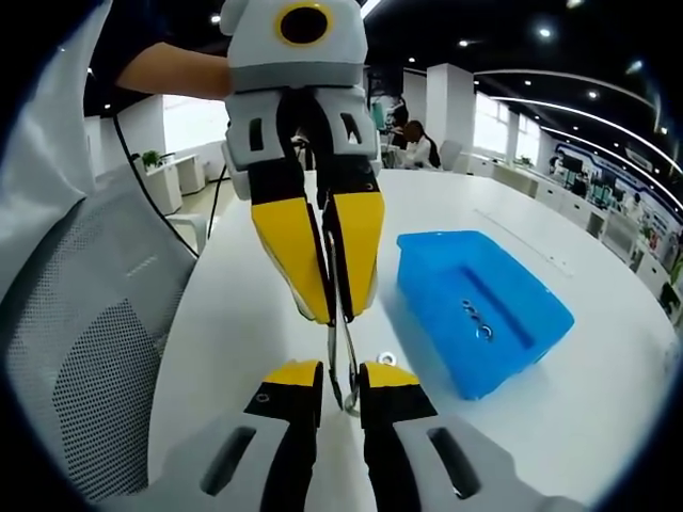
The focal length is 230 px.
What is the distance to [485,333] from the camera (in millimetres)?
174

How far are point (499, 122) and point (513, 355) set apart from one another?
6.321 metres

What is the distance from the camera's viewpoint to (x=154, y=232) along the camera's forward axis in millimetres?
211

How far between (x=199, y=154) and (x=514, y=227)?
194.04 inches

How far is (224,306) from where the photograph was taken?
8.03 inches

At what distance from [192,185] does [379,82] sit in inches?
137.20

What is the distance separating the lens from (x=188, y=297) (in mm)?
210

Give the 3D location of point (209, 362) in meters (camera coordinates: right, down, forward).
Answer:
(-0.110, 0.083, 0.148)

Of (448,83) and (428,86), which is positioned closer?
(448,83)

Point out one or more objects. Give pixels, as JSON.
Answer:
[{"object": "loose washer", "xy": [385, 360]}, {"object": "tweezers", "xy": [339, 346]}]

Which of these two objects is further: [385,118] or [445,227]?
[385,118]

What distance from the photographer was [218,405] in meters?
0.118

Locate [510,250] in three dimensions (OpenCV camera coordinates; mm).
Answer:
(295, -19, 318)

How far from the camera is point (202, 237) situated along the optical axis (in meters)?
0.782

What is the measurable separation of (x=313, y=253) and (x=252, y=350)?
0.434 feet

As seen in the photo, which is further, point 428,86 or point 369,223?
point 428,86

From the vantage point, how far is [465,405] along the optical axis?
12.2 centimetres

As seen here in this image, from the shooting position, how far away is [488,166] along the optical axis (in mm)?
2478
